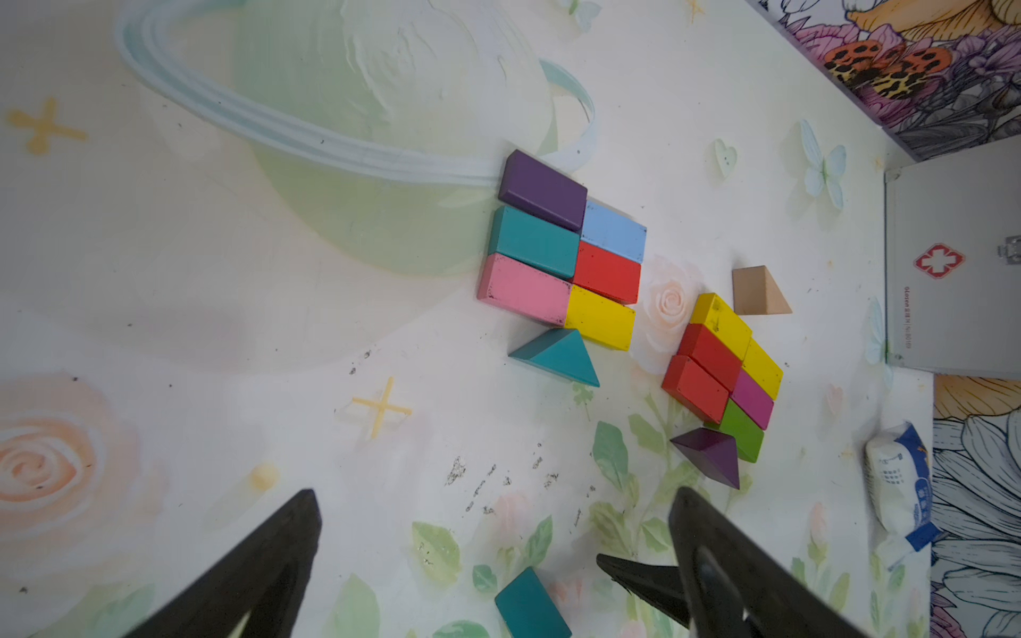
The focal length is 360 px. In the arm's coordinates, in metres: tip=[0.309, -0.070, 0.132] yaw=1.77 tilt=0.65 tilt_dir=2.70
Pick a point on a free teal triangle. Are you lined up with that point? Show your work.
Free teal triangle: at (558, 353)
Going straight down, the gripper lands at: (411, 409)
Gap right in the picture ≈ 0.085 m
Gap up in the picture ≈ 0.029 m
Picture right, in the arm's axes = (cos(yaw), sin(yaw)) = (cos(1.77), sin(1.77)) = (-0.198, 0.980)
Picture up, in the arm's axes = (-sin(yaw), cos(yaw)) = (-0.980, -0.198)
Move = gap right × picture right + gap up × picture up = 0.085 × (-0.198, 0.980) + 0.029 × (-0.980, -0.198) = (-0.045, 0.078) m
Goal = tip + move = (0.309, -0.070) + (-0.045, 0.078) = (0.264, 0.008) m
Distance to move = √((-0.045)² + 0.078²) = 0.090 m
Lined up (within 0.02 m)? 0.090 ≥ 0.02, so no
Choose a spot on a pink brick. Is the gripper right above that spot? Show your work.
Pink brick: at (519, 288)
Going straight down, the gripper lands at: (411, 409)
Gap right in the picture ≈ 0.066 m
Gap up in the picture ≈ 0.067 m
Picture right, in the arm's axes = (cos(yaw), sin(yaw)) = (cos(1.77), sin(1.77)) = (-0.198, 0.980)
Picture up, in the arm's axes = (-sin(yaw), cos(yaw)) = (-0.980, -0.198)
Move = gap right × picture right + gap up × picture up = 0.066 × (-0.198, 0.980) + 0.067 × (-0.980, -0.198) = (-0.079, 0.051) m
Goal = tip + move = (0.309, -0.070) + (-0.079, 0.051) = (0.230, -0.019) m
Distance to move = √((-0.079)² + 0.051²) = 0.094 m
Lined up (within 0.02 m)? 0.094 ≥ 0.02, so no
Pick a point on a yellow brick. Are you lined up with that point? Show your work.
Yellow brick: at (604, 320)
Going straight down, the gripper lands at: (411, 409)
Gap right in the picture ≈ 0.134 m
Gap up in the picture ≈ 0.048 m
Picture right, in the arm's axes = (cos(yaw), sin(yaw)) = (cos(1.77), sin(1.77)) = (-0.198, 0.980)
Picture up, in the arm's axes = (-sin(yaw), cos(yaw)) = (-0.980, -0.198)
Move = gap right × picture right + gap up × picture up = 0.134 × (-0.198, 0.980) + 0.048 × (-0.980, -0.198) = (-0.074, 0.122) m
Goal = tip + move = (0.309, -0.070) + (-0.074, 0.122) = (0.235, 0.052) m
Distance to move = √((-0.074)² + 0.122²) = 0.143 m
Lined up (within 0.02 m)? 0.143 ≥ 0.02, so no
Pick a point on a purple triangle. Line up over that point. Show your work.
Purple triangle: at (707, 446)
Going straight down, the gripper lands at: (411, 409)
Gap right in the picture ≈ 0.226 m
Gap up in the picture ≈ -0.046 m
Picture right, in the arm's axes = (cos(yaw), sin(yaw)) = (cos(1.77), sin(1.77)) = (-0.198, 0.980)
Picture up, in the arm's axes = (-sin(yaw), cos(yaw)) = (-0.980, -0.198)
Move = gap right × picture right + gap up × picture up = 0.226 × (-0.198, 0.980) + (-0.046) × (-0.980, -0.198) = (0.000, 0.231) m
Goal = tip + move = (0.309, -0.070) + (0.000, 0.231) = (0.309, 0.161) m
Distance to move = √(0.000² + 0.231²) = 0.231 m
Lined up before the move (within 0.02 m)? 0.231 ≥ 0.02, so no
